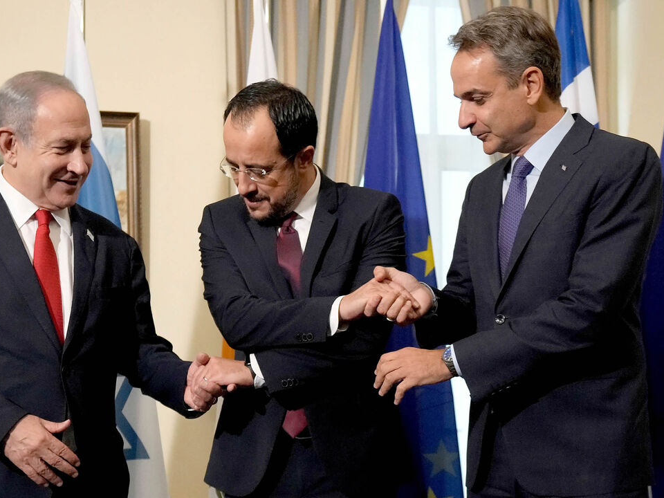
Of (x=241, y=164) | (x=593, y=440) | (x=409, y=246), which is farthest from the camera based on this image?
(x=409, y=246)

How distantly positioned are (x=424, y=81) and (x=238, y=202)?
2313 mm

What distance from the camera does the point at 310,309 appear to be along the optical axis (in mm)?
2337

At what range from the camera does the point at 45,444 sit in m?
2.03

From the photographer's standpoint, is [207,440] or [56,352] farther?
[207,440]

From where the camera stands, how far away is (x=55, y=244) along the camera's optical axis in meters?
2.36

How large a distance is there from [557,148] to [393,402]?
0.88 meters

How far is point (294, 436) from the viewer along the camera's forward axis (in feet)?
7.61

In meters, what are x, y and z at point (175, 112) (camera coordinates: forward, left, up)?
(4.24, 0.81, 0.70)

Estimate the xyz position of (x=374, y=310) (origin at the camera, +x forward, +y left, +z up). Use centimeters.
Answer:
(233, -12, -17)

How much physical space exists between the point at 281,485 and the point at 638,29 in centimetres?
369

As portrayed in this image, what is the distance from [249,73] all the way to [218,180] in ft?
1.92

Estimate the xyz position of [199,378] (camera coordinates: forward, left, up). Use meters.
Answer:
(2.44, 0.39, -0.38)

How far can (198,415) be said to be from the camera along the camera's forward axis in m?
2.53

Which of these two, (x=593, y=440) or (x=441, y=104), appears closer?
(x=593, y=440)

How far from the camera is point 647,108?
4.81 m

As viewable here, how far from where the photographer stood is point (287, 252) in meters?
2.54

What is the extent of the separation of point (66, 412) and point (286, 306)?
0.66m

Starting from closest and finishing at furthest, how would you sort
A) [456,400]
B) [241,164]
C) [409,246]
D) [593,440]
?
[593,440], [241,164], [409,246], [456,400]

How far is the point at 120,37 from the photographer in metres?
4.21

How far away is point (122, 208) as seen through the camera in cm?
412

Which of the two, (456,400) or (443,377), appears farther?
(456,400)

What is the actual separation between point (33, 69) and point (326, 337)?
268 cm
